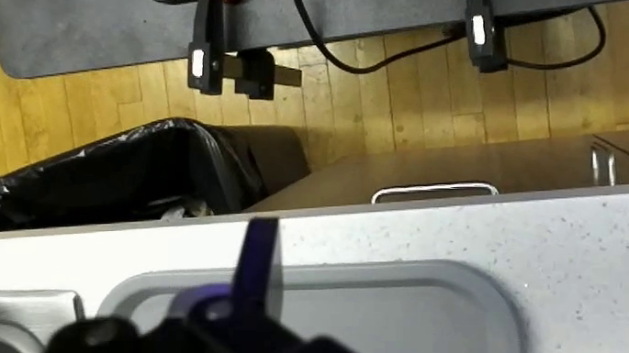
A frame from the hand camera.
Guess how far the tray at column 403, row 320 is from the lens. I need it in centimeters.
The camera is 45.5 centimeters from the tray at column 403, row 320.
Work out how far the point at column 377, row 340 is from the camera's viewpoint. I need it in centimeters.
Approximately 46.2 centimeters.
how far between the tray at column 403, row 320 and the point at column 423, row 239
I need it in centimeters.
Close to 5.8 centimeters.
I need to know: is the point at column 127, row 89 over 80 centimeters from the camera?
yes
